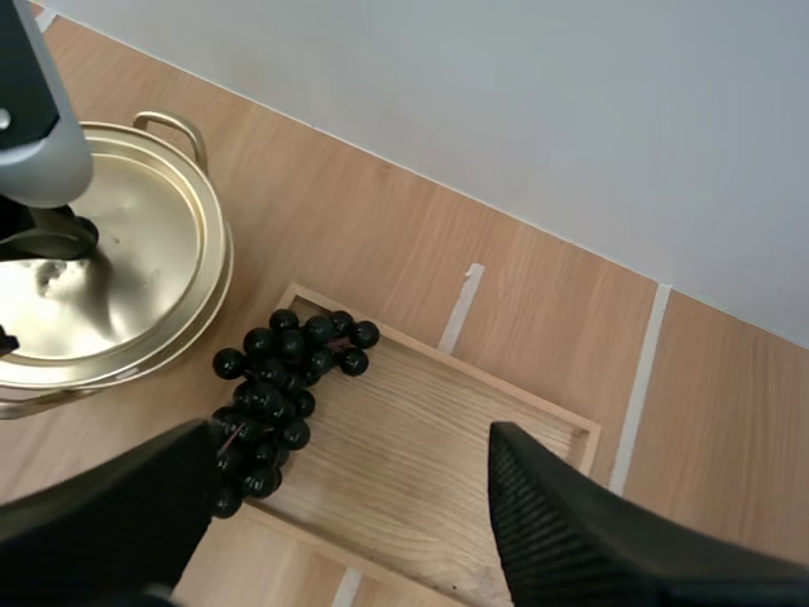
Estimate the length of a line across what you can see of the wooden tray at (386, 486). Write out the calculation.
True size ~ 15.5 cm
Edge pixels: (385, 570), (478, 370)
Size in the image = sqrt((478 - 385)**2 + (570 - 370)**2) = 221 px
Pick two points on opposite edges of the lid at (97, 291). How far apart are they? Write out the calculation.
True size ~ 17.2 cm
Edge pixels: (41, 387), (181, 153)
Size in the image = sqrt((181 - 41)**2 + (387 - 153)**2) = 273 px
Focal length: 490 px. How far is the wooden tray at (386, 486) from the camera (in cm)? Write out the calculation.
Distance from the camera = focal length * true size / size in the image = 490 * 15.5 / 221 = 34.4 cm
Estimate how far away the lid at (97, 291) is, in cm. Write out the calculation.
Distance from the camera = focal length * true size / size in the image = 490 * 17.2 / 273 = 30.9 cm
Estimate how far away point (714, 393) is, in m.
0.416
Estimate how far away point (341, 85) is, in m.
0.385
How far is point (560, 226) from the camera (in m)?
0.433
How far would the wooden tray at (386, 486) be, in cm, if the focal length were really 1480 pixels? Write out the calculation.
Distance from the camera = focal length * true size / size in the image = 1480 * 15.5 / 221 = 103.8 cm
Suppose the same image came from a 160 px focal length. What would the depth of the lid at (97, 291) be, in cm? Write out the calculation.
Distance from the camera = focal length * true size / size in the image = 160 * 17.2 / 273 = 10.1 cm
